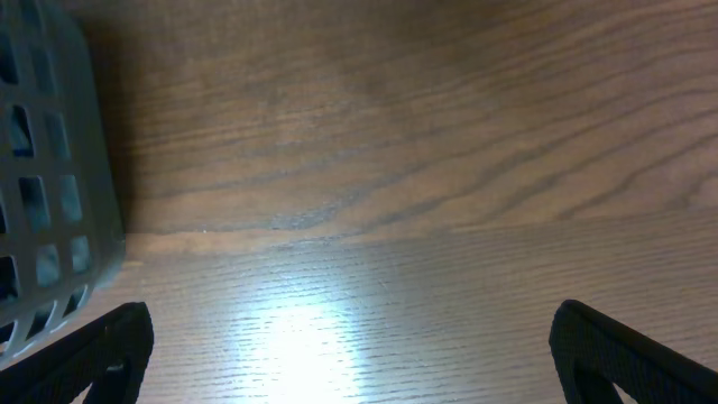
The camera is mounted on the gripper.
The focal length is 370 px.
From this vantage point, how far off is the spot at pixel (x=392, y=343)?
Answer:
approximately 24.7 centimetres
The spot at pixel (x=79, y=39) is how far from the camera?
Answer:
approximately 23.7 centimetres
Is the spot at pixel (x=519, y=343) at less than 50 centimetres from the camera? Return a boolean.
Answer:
true
